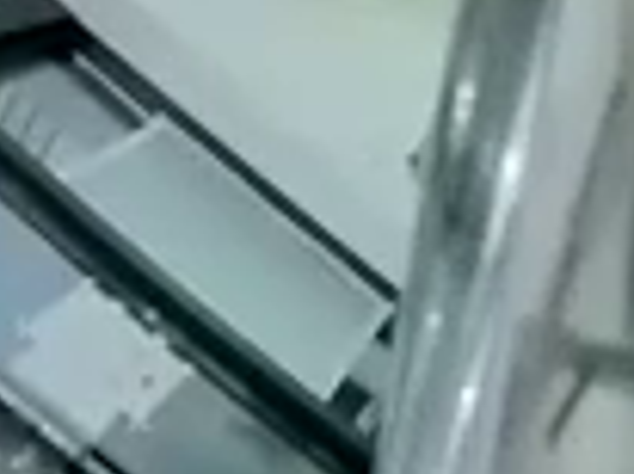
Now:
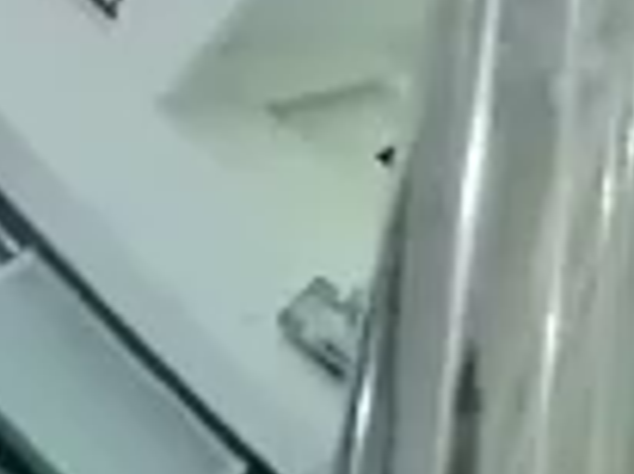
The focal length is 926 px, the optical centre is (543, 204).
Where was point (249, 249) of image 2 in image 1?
[372, 97]
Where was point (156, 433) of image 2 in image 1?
[307, 279]
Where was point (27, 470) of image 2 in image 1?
[191, 320]
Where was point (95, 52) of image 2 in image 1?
out of view
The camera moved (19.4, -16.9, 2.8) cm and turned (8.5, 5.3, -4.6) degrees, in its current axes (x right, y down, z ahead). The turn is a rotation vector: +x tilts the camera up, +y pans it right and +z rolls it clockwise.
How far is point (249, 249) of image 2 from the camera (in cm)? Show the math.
In image 1: (372, 97)
Lens distortion: too large to triangulate
Depth by eye: about 438.7 cm
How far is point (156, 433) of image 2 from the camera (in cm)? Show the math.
In image 1: (307, 279)
Lens distortion: too large to triangulate
Depth by eye: about 345.3 cm
